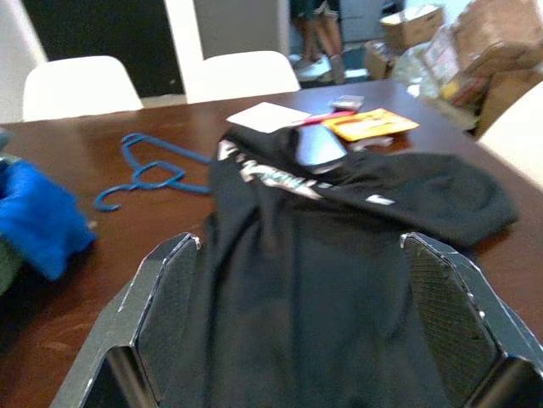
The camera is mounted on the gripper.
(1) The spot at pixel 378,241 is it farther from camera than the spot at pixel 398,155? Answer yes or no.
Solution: no
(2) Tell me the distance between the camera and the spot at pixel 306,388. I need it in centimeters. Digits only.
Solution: 24.0
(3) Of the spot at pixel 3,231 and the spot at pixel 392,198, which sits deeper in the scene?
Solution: spot at pixel 392,198
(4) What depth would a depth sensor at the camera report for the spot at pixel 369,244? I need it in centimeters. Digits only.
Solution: 34.1
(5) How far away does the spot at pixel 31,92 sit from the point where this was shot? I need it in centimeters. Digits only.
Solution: 88.8
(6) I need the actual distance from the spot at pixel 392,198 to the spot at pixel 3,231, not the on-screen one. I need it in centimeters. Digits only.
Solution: 37.6
